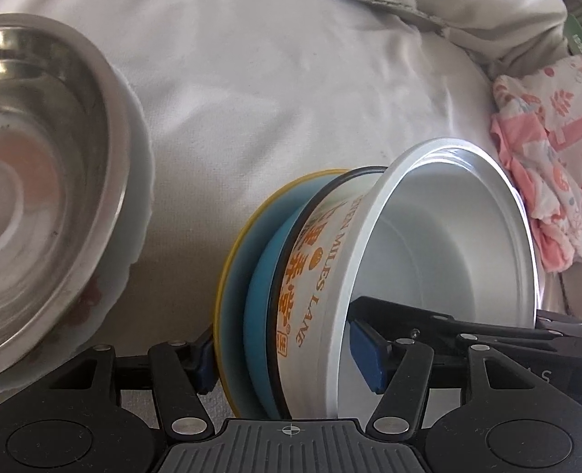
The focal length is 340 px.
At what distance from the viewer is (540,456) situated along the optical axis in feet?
0.133

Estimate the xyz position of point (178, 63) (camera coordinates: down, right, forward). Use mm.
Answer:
(-121, -78, 209)

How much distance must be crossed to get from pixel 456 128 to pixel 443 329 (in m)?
0.342

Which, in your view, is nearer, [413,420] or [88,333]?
[413,420]

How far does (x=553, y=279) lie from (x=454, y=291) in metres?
0.495

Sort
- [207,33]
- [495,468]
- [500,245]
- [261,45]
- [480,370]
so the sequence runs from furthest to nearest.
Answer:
1. [261,45]
2. [207,33]
3. [500,245]
4. [480,370]
5. [495,468]

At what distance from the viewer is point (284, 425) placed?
6.0 centimetres

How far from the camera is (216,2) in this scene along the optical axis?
244 mm

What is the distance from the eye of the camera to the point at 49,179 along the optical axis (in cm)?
14.7

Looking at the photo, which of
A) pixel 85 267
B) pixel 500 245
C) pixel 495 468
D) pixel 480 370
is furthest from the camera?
pixel 500 245

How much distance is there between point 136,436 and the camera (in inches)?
2.10

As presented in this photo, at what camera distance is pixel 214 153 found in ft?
0.676

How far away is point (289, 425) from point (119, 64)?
0.228 meters

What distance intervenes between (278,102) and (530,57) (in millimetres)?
658

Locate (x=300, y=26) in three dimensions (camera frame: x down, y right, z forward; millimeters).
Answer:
(-201, 9, 285)

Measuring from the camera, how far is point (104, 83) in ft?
0.397

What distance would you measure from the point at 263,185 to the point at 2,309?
17.1 centimetres

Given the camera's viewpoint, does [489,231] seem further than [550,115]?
No

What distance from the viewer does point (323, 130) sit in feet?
0.845

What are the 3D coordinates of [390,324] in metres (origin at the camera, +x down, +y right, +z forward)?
(0.038, 0.043, 0.139)

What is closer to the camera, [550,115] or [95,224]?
[95,224]

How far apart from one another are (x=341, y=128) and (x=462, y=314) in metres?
0.173

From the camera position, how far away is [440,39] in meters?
0.489
